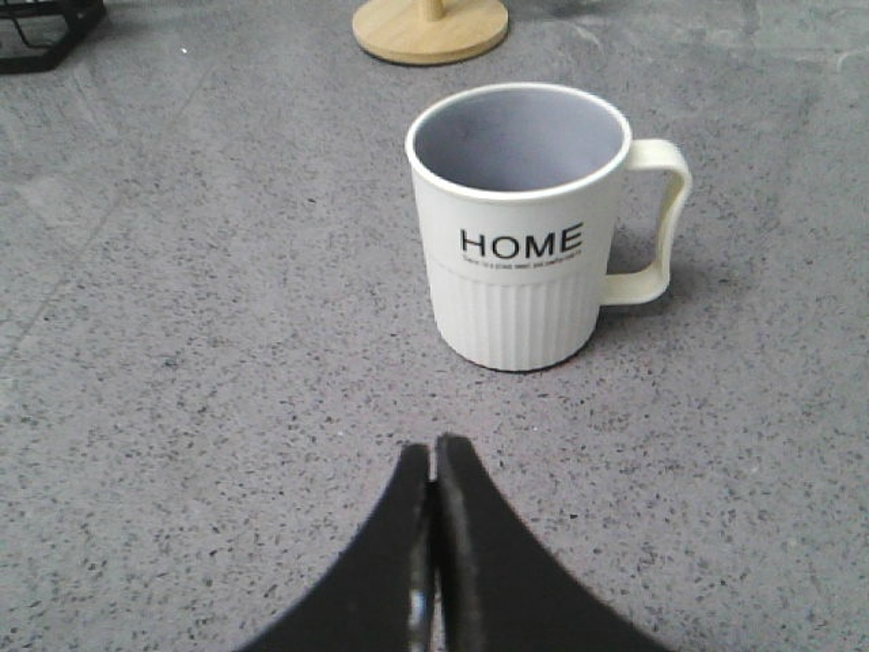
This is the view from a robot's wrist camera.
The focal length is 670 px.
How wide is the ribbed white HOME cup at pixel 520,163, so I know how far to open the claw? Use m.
0.104
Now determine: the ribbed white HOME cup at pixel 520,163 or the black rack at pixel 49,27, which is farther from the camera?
black rack
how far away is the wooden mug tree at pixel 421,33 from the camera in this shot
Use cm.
52.4
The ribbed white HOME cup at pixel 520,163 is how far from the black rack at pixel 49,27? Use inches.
20.6
